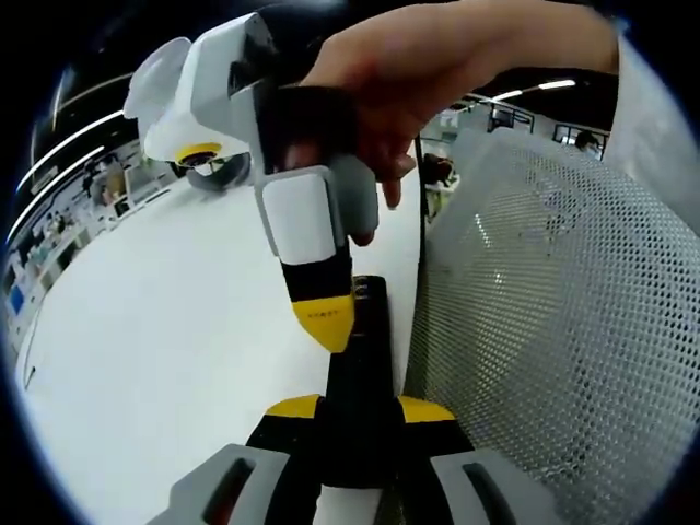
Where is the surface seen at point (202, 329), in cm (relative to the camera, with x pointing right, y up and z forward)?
(-13.8, -4.4, 16.4)

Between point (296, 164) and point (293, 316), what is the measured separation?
0.460 feet

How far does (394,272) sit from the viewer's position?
0.711ft

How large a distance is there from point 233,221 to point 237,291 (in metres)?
0.182

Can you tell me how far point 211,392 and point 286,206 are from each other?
143mm

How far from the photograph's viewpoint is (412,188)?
40.8 centimetres

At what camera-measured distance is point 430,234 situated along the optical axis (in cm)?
23.9

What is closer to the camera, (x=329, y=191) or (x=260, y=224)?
(x=329, y=191)

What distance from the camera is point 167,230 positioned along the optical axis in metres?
0.330

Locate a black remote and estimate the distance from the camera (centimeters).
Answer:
(362, 372), 11.7 centimeters

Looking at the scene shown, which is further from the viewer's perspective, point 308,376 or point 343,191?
point 308,376

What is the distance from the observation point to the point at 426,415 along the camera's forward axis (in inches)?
3.16

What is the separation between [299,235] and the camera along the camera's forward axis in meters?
0.068

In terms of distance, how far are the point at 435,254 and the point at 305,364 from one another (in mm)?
152

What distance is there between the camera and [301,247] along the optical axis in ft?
0.233

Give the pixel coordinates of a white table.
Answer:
(164, 362)

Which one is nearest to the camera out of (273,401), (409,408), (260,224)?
(409,408)

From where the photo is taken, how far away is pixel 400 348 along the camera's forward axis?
0.504 ft

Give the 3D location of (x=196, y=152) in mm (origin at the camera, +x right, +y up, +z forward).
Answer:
(-72, 55, 70)
